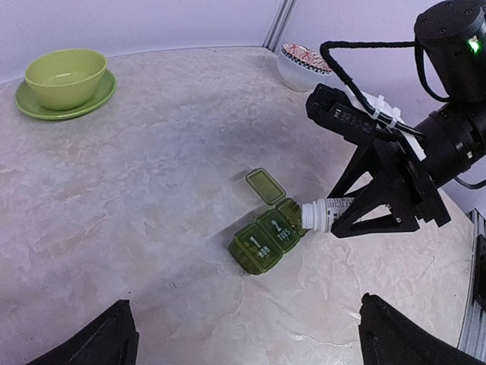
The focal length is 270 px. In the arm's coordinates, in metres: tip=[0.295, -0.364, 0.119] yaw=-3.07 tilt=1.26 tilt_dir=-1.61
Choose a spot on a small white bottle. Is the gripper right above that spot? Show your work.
Small white bottle: at (321, 213)
Going straight down, the gripper lands at: (199, 353)
Gap right in the picture ≈ 0.094 m
Gap up in the picture ≈ 0.119 m
Picture right, in the arm's axes = (cos(yaw), sin(yaw)) = (cos(-3.07), sin(-3.07)) = (-0.997, -0.072)
Picture up, in the arm's axes = (-sin(yaw), cos(yaw)) = (0.072, -0.997)
Move = gap right × picture right + gap up × picture up = 0.094 × (-0.997, -0.072) + 0.119 × (0.072, -0.997) = (-0.085, -0.125) m
Target = tip + move = (0.295, -0.364) + (-0.085, -0.125) = (0.210, -0.489) m
Length of the move = √((-0.085)² + (-0.125)²) = 0.151 m
Lined up (within 0.02 m)? 0.151 ≥ 0.02, so no
